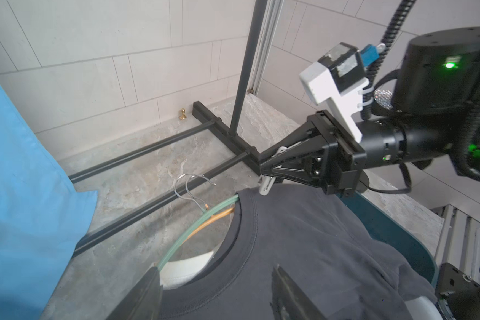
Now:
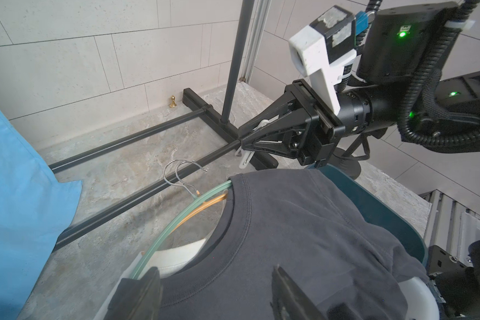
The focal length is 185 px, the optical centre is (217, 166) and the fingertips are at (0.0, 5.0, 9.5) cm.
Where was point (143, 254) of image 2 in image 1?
[155, 265]
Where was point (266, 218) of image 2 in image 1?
[272, 232]
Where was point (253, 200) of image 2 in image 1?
[259, 215]
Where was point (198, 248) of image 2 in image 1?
[207, 260]
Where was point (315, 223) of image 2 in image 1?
[320, 239]
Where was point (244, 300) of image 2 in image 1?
[250, 313]
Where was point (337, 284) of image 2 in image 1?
[342, 300]
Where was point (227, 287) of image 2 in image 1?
[233, 299]
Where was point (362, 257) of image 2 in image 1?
[367, 274]
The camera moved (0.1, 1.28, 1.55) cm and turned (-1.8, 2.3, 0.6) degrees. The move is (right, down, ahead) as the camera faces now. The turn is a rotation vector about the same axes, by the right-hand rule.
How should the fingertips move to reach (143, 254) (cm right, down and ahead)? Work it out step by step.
Same point in image 1: (155, 265)
Lens distortion: small
Without the rotation = (155, 265) rotated by (1.8, -2.3, -0.6) degrees = (149, 260)
Disparity in x = 149 - 143 = 6 px, too small to triangulate
Estimated depth ≈ 20.7 cm
Right of the camera ≈ -8.2 cm
Down from the camera ≈ 9.2 cm
Offset = (right, down, depth) - fingertips = (-8.2, 9.2, 20.7) - (0.0, 5.0, 9.5) = (-8.2, 4.2, 11.2) cm
Between the fingers? no
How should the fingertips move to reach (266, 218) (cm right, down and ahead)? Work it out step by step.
Same point in image 1: (272, 232)
Lens distortion: small
Without the rotation = (272, 232) rotated by (1.8, -2.3, -0.6) degrees = (264, 224)
Disparity in y = 224 - 218 = 6 px, too small to triangulate
Estimated depth ≈ 25.1 cm
Right of the camera ≈ 6.7 cm
Down from the camera ≈ 6.5 cm
Offset = (right, down, depth) - fingertips = (6.7, 6.5, 25.1) - (0.0, 5.0, 9.5) = (6.7, 1.5, 15.6) cm
Between the fingers? no
